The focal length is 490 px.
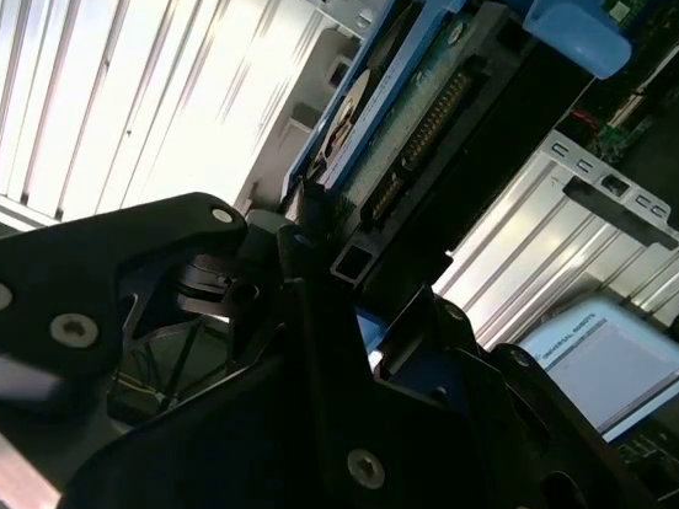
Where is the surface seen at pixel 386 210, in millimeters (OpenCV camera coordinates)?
(11, -10, 118)

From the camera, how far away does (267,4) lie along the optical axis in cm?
44.0

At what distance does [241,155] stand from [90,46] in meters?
0.175

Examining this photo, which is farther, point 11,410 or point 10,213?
point 10,213

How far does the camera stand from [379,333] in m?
0.128

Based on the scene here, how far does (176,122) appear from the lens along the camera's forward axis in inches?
19.48

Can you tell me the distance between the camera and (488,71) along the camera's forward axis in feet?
0.334

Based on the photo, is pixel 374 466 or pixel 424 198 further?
pixel 424 198

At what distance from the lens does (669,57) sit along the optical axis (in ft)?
1.238

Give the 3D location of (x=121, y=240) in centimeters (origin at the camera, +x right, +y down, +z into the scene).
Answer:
(-4.0, -0.3, 8.7)

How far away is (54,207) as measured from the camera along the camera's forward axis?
544mm

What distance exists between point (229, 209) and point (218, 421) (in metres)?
0.057

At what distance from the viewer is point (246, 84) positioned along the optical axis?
1.562 ft

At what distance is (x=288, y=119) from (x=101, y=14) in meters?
0.201

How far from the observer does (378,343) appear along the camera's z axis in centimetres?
13.0

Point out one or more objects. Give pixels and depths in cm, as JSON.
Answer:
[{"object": "disk", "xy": [422, 105], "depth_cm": 11.5}]

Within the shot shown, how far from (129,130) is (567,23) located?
1.614 ft

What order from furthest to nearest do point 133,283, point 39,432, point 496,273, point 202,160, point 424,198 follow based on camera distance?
1. point 496,273
2. point 202,160
3. point 424,198
4. point 133,283
5. point 39,432
